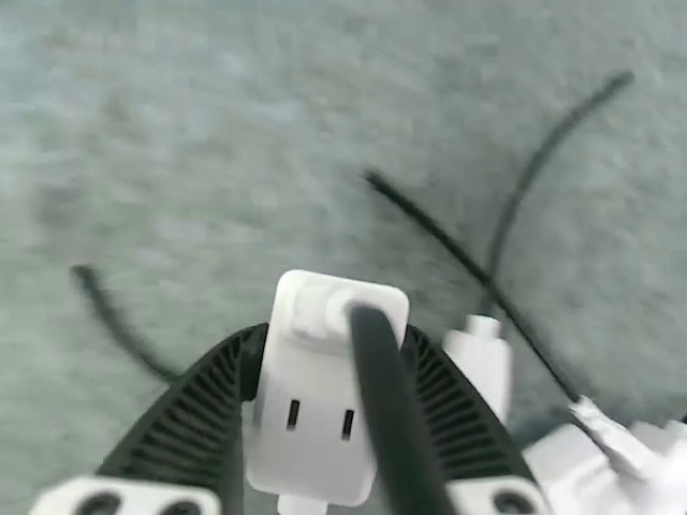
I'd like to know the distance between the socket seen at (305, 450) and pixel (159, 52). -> It's about 158 mm.
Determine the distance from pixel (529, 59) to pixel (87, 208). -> Estimated: 188 mm.
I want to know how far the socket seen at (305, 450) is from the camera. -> The camera is 110 mm from the socket seen at (305, 450).
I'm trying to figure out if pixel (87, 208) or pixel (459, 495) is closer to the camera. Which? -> Pixel (459, 495) is closest.
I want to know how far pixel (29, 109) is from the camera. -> Pixel (29, 109) sits about 180 mm away.
